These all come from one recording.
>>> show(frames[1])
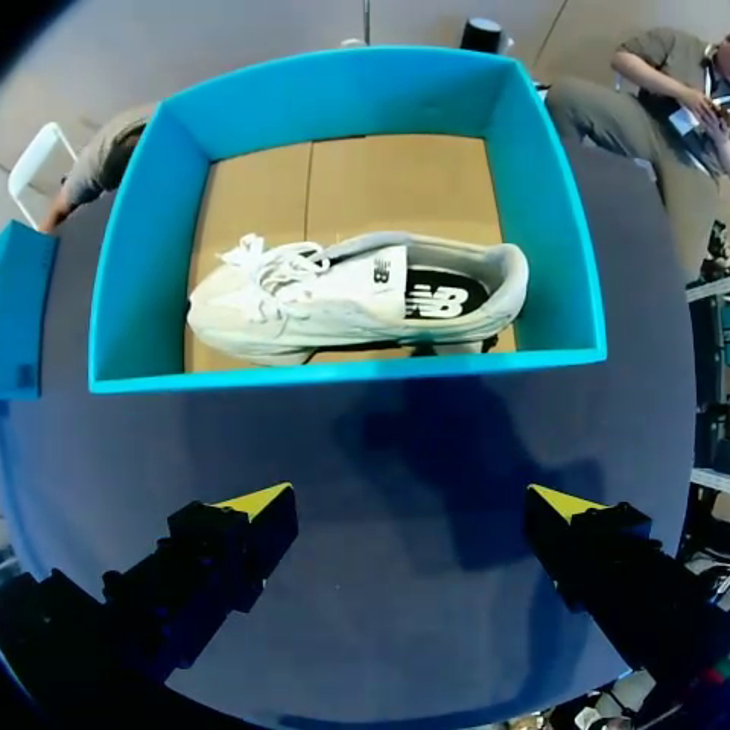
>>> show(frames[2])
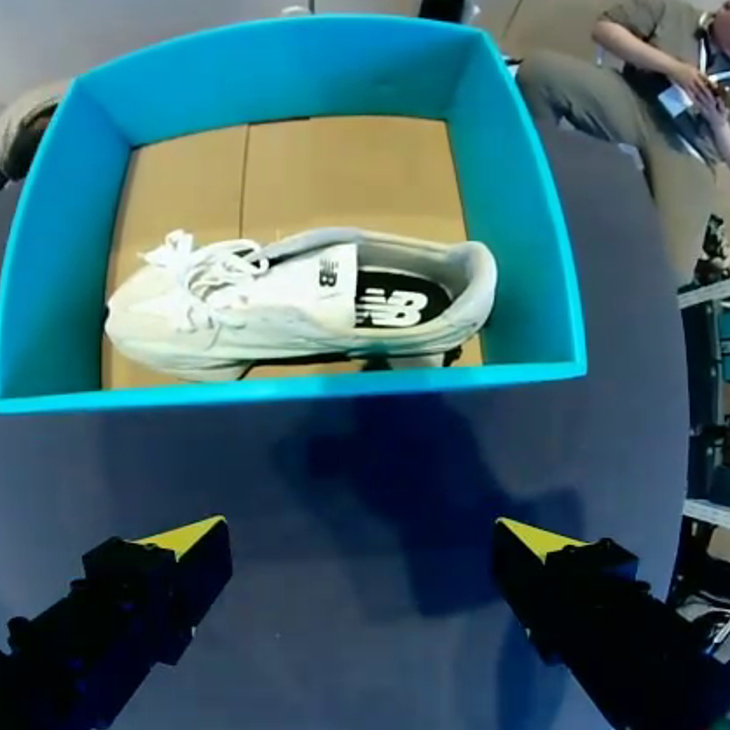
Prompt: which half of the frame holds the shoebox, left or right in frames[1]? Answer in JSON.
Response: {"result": "left"}

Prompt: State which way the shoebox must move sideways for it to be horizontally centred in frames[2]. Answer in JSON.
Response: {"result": "right"}

